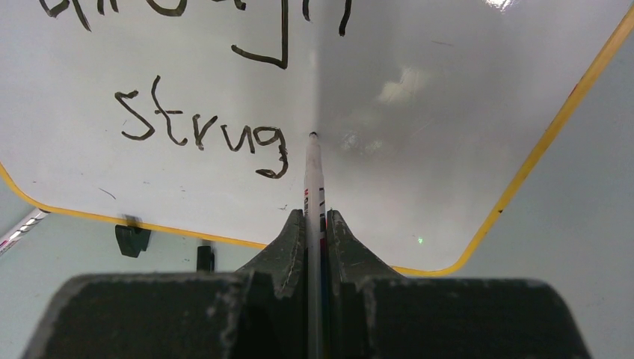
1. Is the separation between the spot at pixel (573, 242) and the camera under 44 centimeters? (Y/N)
Y
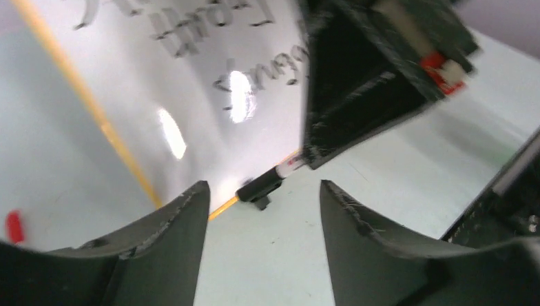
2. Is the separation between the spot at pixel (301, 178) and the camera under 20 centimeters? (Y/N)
N
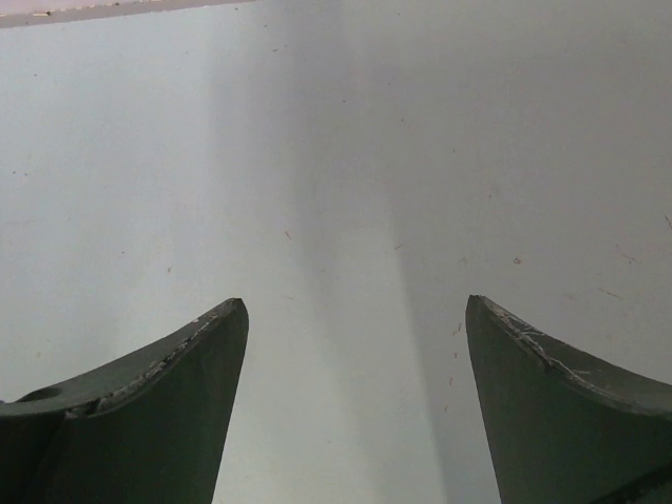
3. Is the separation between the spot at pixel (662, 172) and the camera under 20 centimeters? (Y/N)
N
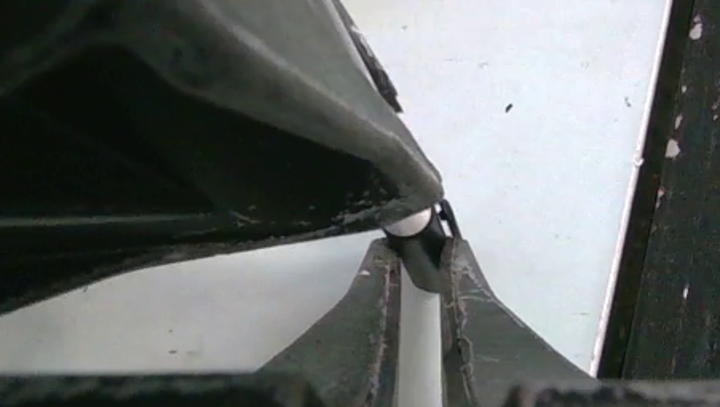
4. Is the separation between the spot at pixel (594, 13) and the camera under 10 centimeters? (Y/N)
N
